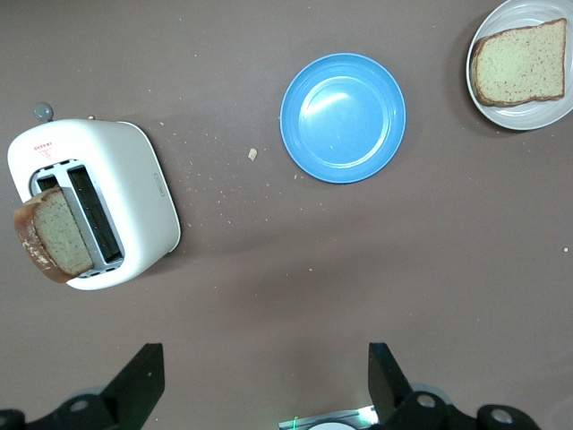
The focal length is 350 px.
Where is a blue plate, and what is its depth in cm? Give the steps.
Pixel: (343, 109)
Edge pixels: (342, 53), (342, 183)
Size in pixels = 183 - 53 = 130 px
Actual size ~ 20.1 cm
Depth = focal length * actual size / size in pixels = 350 * 20.1 / 130 = 54.1 cm
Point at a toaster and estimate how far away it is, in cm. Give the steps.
Pixel: (102, 161)
Edge pixels: (64, 119), (130, 278)
Size in pixels = sqrt((130 - 64)**2 + (278 - 119)**2) = 172 px
Actual size ~ 21.5 cm
Depth = focal length * actual size / size in pixels = 350 * 21.5 / 172 = 43.8 cm
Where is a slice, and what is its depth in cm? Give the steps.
Pixel: (517, 67)
Edge pixels: (515, 29), (526, 101)
Size in pixels = sqrt((526 - 515)**2 + (101 - 29)**2) = 73 px
Actual size ~ 10.9 cm
Depth = focal length * actual size / size in pixels = 350 * 10.9 / 73 = 52.3 cm
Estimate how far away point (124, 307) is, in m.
0.65
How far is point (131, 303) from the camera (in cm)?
64.4
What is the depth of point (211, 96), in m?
0.56
